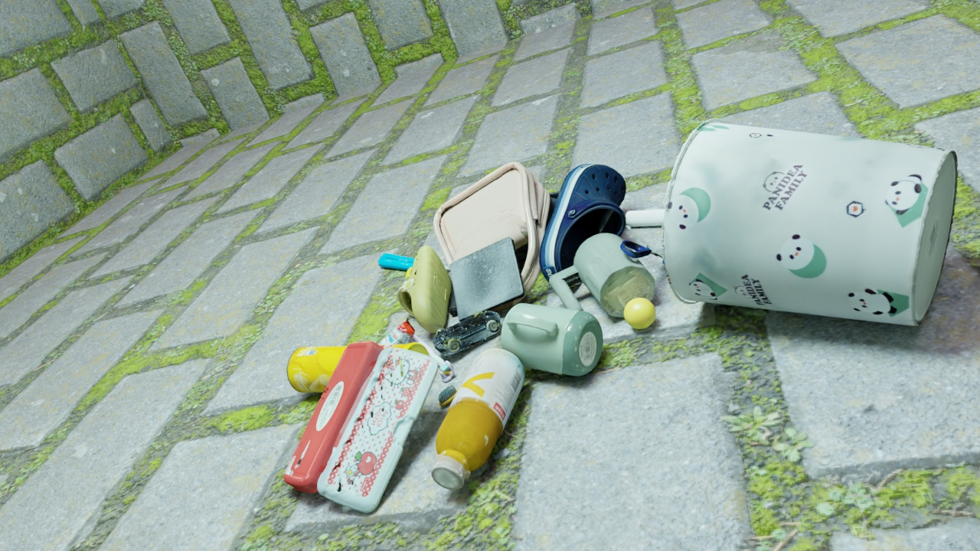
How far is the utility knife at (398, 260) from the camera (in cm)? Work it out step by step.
Edge pixels: (378, 259), (412, 266)
True size across the view ≈ 6.4 cm
Apparent size = √((412 − 378)² + (266 − 259)²) = 35 px
Focal length ≈ 700 px
Depth = focal length × true size / apparent size = 700 × 6.4 / 35 = 128.0 cm
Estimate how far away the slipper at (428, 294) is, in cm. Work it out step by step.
Edge pixels: (431, 247), (420, 325)
True size across the view ≈ 12.6 cm
Apparent size = √((431 − 420)² + (325 − 247)²) = 79 px
Depth = focal length × true size / apparent size = 700 × 12.6 / 79 = 111.6 cm
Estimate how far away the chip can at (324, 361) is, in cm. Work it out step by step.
Edge pixels: (289, 359), (427, 353)
True size across the view ≈ 19.6 cm
Apparent size = √((427 − 289)² + (359 − 353)²) = 138 px
Depth = focal length × true size / apparent size = 700 × 19.6 / 138 = 99.4 cm
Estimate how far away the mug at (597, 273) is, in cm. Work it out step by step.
Edge pixels: (560, 300), (635, 249)
True size across the view ≈ 12.3 cm
Apparent size = √((635 − 560)² + (300 − 249)²) = 91 px
Depth = focal length × true size / apparent size = 700 × 12.3 / 91 = 94.6 cm
